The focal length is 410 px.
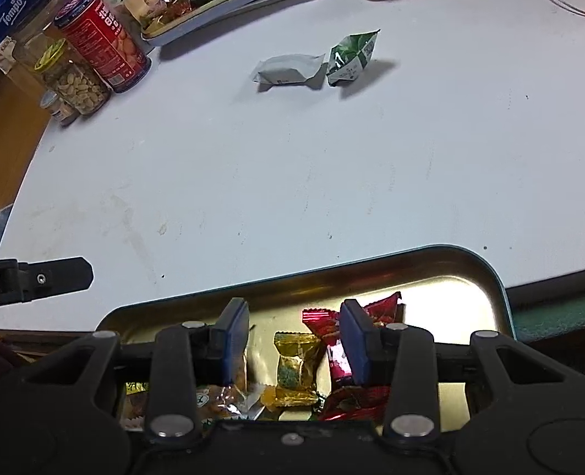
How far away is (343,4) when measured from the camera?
0.442 m

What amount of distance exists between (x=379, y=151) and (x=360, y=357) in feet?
0.819

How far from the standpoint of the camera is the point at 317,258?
30.3cm

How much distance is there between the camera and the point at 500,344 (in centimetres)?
8.3

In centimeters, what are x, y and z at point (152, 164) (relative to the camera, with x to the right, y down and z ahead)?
(-15.7, -8.0, 43.7)

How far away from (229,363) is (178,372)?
2.8 centimetres

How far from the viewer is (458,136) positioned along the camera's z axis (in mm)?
298

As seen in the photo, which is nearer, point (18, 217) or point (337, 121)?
point (337, 121)

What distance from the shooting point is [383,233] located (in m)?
0.290

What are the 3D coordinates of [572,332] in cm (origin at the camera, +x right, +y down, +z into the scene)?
(20.4, 7.3, 24.5)

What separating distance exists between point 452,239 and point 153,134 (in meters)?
0.363

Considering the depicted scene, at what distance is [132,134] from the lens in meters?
0.486

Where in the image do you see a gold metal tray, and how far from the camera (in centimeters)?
(479,277), 22.6 centimeters

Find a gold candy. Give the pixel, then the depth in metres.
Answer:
(295,366), 0.222 metres

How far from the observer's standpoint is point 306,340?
0.226 m

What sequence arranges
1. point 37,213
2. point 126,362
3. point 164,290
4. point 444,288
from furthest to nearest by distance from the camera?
point 37,213 → point 164,290 → point 444,288 → point 126,362

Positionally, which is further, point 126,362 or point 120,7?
point 120,7

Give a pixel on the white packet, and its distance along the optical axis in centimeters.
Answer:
(289,68), 38.3 centimeters

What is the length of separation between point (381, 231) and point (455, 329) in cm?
9.3

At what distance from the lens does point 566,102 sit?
0.881 ft
